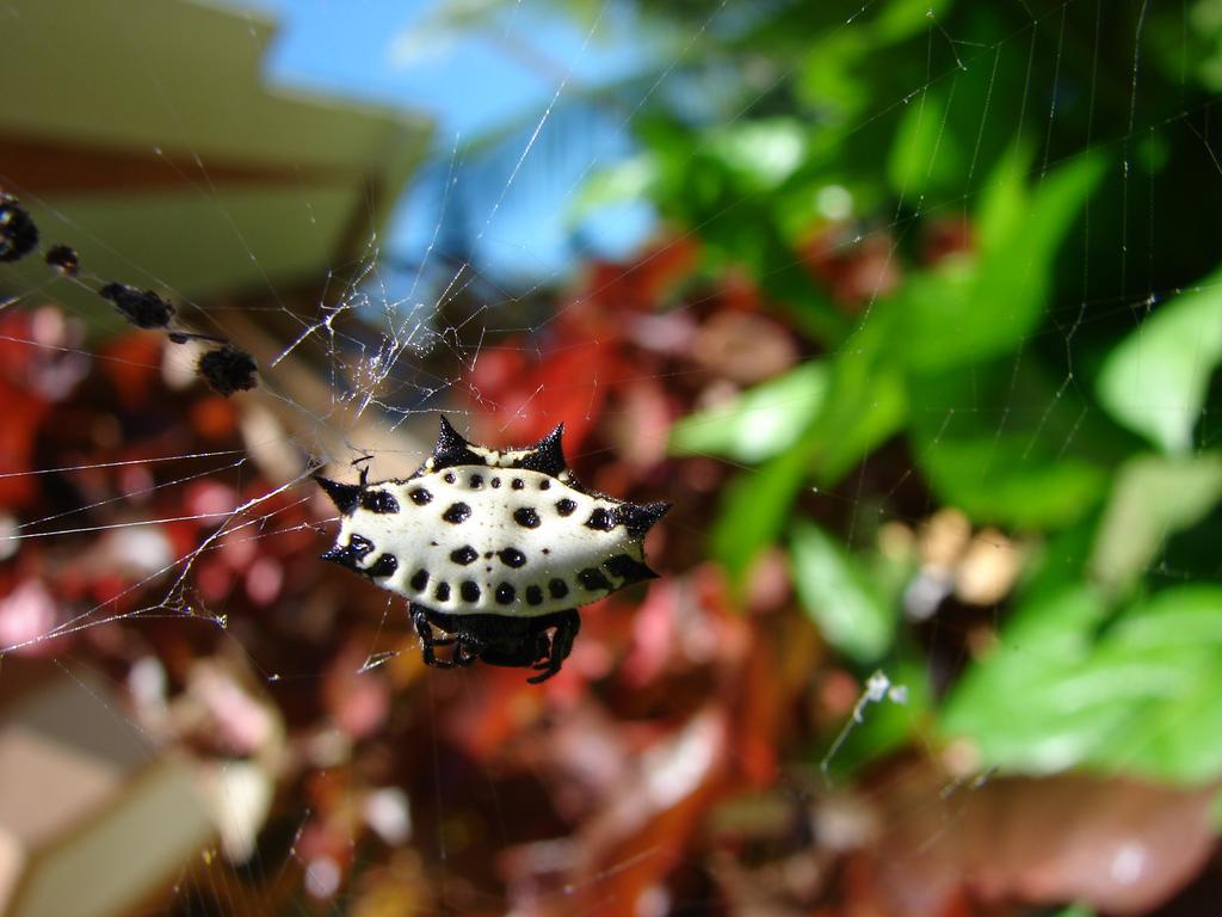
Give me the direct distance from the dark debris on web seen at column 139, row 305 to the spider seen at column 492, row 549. Roughly 0.7 inches
